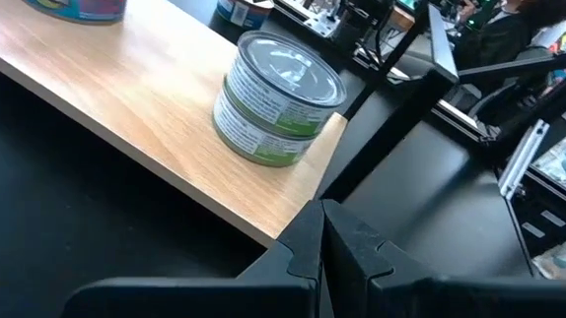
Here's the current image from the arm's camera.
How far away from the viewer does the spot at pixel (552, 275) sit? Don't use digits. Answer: two hundred nine centimetres
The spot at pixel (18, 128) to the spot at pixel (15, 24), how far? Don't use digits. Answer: seven centimetres
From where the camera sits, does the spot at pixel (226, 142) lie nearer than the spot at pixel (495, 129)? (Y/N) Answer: Y
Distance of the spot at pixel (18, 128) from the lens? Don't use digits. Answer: twenty-three centimetres
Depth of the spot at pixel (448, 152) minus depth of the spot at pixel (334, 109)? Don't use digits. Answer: thirty-two centimetres
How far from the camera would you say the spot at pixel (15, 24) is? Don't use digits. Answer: twenty-three centimetres
